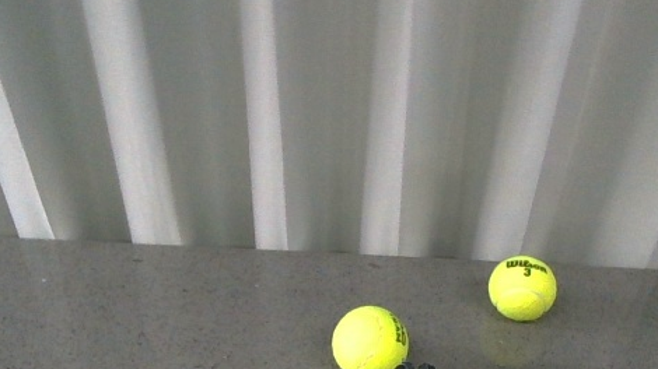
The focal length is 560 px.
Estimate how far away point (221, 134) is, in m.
0.643
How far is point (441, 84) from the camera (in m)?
0.593
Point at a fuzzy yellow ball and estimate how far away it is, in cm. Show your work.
Pixel: (521, 281)
Edges: (489, 288), (556, 288)
Size in pixels = 556 - 489 = 67 px
Actual size ~ 6.7 cm
Distance from the camera = focal length * actual size / size in pixels = 560 * 6.7 / 67 = 56.0 cm
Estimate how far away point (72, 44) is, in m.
0.584
